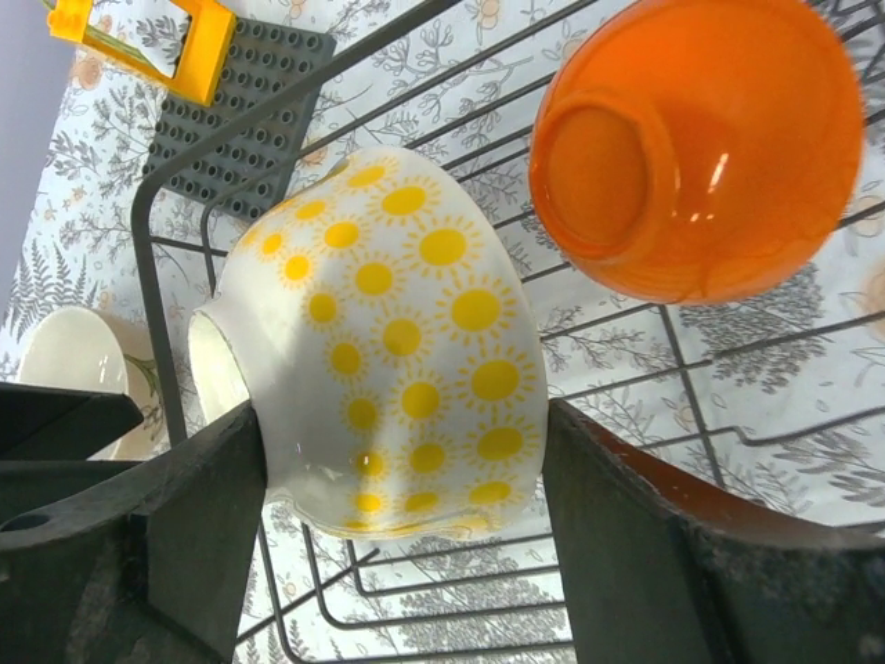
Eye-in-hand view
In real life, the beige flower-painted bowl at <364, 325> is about 9.6 cm long.
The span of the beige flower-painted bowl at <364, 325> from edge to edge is 6.8 cm.
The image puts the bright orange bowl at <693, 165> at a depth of 18.0 cm.
